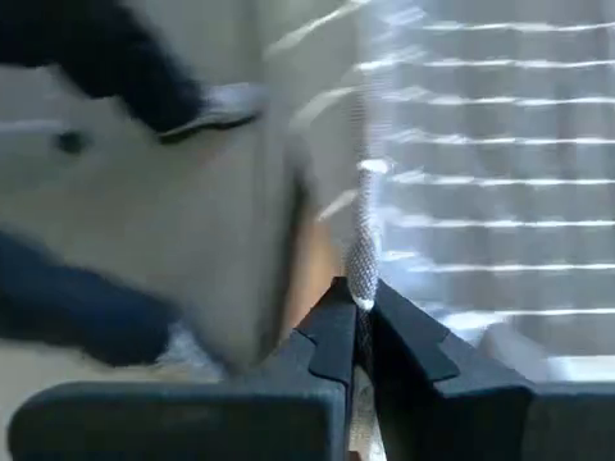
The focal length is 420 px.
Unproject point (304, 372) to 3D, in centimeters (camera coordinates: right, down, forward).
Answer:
(0.0, 2.1, 6.1)

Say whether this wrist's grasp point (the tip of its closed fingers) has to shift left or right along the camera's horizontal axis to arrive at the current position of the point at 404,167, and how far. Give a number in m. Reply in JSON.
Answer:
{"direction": "right", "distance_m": 0.053}

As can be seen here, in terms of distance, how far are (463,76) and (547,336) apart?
7.71 inches

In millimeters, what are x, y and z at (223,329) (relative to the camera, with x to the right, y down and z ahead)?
(-54, 65, 273)

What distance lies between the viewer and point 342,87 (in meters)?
0.300

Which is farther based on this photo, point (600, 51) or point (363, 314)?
point (600, 51)

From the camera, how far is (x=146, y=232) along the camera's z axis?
0.939ft

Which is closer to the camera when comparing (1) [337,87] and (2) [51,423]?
(2) [51,423]

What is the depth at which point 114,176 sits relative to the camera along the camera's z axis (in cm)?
29.3

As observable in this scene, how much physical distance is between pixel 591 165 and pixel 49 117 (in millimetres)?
392

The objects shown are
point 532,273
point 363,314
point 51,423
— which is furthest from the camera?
point 532,273

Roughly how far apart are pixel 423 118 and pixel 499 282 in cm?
12.9

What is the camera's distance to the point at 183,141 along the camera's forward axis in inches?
11.69

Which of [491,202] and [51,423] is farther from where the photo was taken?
[491,202]

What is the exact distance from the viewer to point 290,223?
0.935 ft

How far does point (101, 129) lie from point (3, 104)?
72mm

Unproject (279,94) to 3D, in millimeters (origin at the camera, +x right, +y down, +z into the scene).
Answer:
(-19, -98, 301)

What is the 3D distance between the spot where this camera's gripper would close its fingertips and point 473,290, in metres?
0.194

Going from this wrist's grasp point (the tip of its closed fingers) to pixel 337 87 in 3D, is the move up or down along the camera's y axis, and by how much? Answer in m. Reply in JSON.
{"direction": "up", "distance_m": 0.122}

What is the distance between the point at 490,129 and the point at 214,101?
0.201 meters

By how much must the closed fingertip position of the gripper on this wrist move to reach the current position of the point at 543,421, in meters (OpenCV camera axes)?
(0.003, -0.003, -0.075)

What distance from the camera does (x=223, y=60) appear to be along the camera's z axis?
0.307m

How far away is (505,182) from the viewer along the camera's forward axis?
293 millimetres

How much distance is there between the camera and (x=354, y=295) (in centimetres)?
9.1

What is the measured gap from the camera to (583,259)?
0.279 meters

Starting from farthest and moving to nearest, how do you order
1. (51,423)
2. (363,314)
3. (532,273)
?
(532,273)
(363,314)
(51,423)

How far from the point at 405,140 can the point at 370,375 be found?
0.236m
